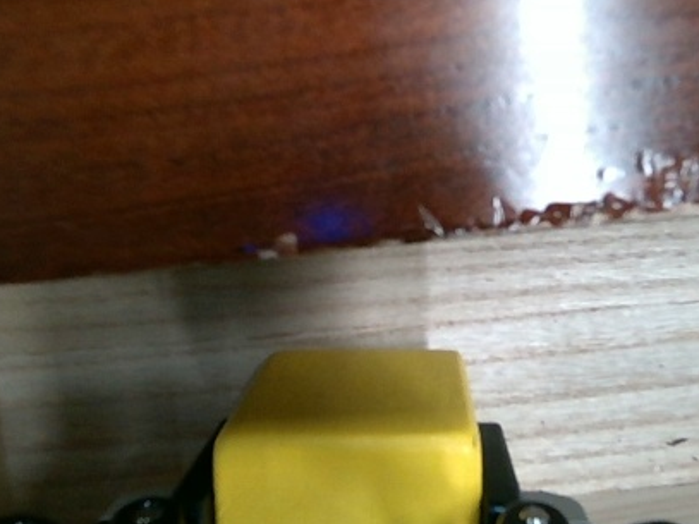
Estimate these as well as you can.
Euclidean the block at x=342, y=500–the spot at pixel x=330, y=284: 7 cm
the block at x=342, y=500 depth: 12 cm
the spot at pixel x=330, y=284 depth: 19 cm
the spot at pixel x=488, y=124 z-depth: 10 cm
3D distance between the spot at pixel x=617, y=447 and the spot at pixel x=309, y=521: 11 cm
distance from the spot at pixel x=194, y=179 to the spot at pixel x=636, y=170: 7 cm
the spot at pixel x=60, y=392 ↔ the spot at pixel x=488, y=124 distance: 15 cm
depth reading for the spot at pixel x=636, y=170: 10 cm
